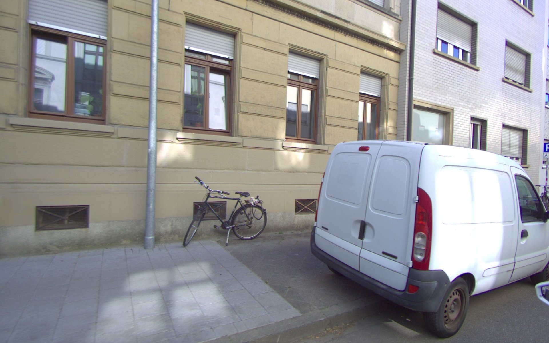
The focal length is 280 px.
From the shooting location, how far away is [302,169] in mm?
6582

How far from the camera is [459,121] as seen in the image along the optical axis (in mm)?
9430

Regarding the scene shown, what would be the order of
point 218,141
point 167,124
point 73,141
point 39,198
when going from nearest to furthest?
point 39,198
point 73,141
point 167,124
point 218,141

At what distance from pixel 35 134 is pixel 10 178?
0.67 m

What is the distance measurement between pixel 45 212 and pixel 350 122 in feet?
21.1

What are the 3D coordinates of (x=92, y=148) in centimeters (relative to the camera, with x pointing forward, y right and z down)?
(447, -293, -38)

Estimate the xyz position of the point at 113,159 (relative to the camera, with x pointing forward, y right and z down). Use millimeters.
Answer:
(4606, -2663, -219)

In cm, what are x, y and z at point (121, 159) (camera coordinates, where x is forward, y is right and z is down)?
(469, -258, -23)

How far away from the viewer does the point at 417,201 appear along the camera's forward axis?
243 cm

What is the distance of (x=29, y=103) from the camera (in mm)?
4339

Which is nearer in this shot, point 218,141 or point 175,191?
point 175,191

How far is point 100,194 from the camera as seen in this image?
14.5 feet

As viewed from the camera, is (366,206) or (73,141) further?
(73,141)

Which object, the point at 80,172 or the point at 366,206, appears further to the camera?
the point at 80,172

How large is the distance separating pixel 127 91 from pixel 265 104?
2.61 metres

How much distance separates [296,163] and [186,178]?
2.50 metres

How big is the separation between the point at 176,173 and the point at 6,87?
2554 millimetres

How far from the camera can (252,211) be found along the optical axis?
5.27 meters

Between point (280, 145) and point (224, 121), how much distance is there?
4.28ft

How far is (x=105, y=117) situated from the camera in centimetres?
458

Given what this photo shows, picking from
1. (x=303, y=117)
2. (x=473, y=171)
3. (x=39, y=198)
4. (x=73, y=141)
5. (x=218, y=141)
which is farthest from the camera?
(x=303, y=117)

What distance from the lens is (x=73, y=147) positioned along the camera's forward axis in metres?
4.36

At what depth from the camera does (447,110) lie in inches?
358
